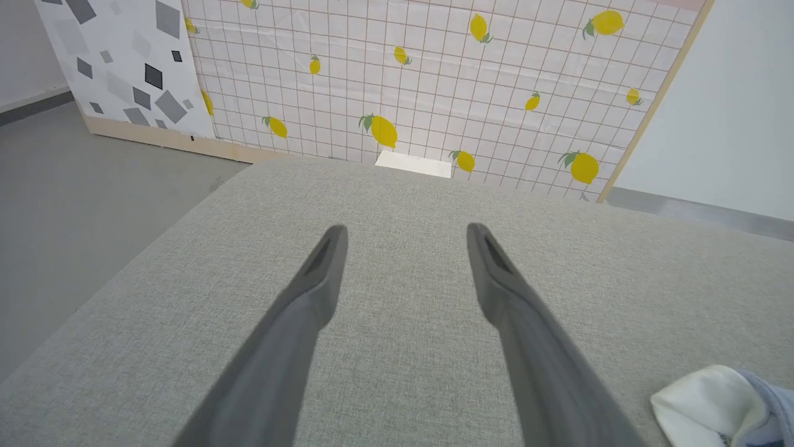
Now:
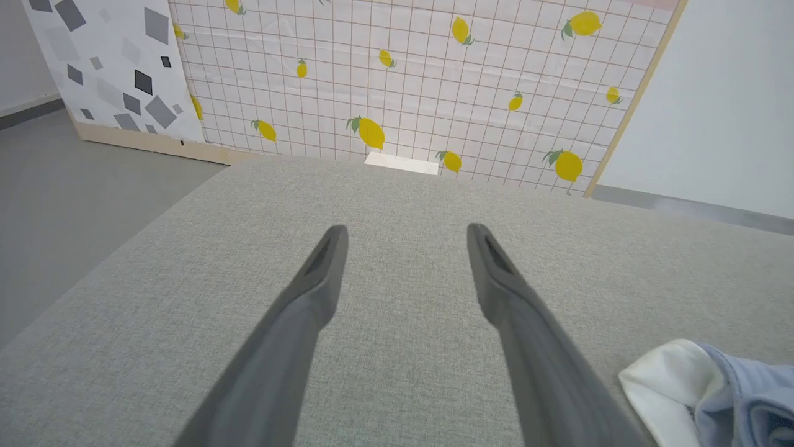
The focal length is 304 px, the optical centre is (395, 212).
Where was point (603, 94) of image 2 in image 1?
[623, 95]
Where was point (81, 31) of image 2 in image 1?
[91, 24]
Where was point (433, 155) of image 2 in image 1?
[446, 155]
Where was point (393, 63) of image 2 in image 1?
[408, 60]
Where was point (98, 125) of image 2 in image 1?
[107, 119]
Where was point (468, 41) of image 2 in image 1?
[486, 39]
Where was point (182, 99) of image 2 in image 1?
[192, 94]
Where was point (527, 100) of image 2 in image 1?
[545, 100]
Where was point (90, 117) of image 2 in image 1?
[100, 111]
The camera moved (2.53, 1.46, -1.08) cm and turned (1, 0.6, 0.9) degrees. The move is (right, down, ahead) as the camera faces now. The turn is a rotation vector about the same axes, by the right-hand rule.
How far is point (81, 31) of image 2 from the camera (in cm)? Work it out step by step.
Same point in image 1: (91, 24)
Lens distortion: too large to triangulate
Estimated depth ≈ 87.3 cm
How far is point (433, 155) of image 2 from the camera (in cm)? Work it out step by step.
Same point in image 1: (446, 155)
Lens distortion: small
With the camera's turn undone = (446, 155) rotated by (-1, -0.6, -0.9) degrees = (442, 160)
Parallax in x = 442 − 433 = 9 px, too small to triangulate
Estimated depth ≈ 93.9 cm
